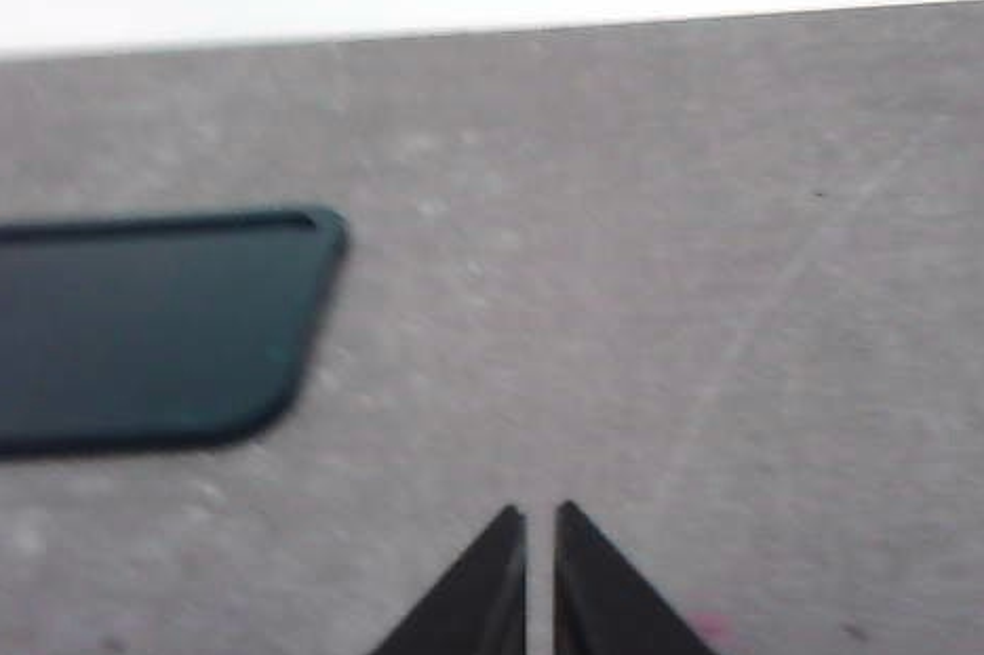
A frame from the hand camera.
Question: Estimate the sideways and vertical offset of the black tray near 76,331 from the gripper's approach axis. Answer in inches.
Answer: 7.2 in to the left, 2.9 in down

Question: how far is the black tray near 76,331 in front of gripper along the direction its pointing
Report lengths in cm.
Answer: 24.7 cm

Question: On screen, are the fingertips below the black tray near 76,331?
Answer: yes

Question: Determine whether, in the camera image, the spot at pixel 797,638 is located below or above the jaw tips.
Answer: below

